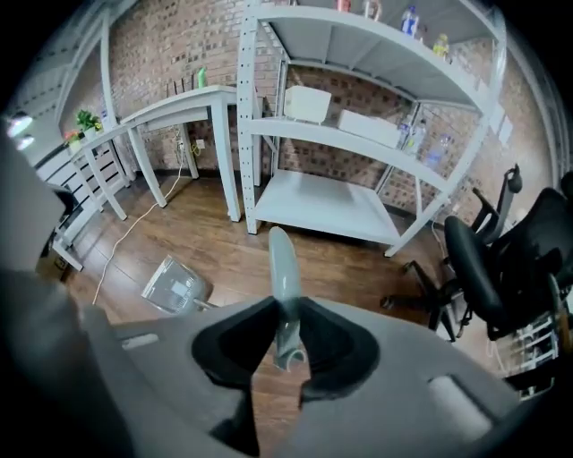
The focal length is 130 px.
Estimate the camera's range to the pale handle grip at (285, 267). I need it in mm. 110 mm or so.
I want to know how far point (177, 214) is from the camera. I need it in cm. Approximately 87.9 cm.
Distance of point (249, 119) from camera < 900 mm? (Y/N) Y
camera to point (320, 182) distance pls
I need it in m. Looks like 1.035 m.
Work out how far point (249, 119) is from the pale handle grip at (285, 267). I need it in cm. Around 52.6 cm.
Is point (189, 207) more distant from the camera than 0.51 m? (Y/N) Y
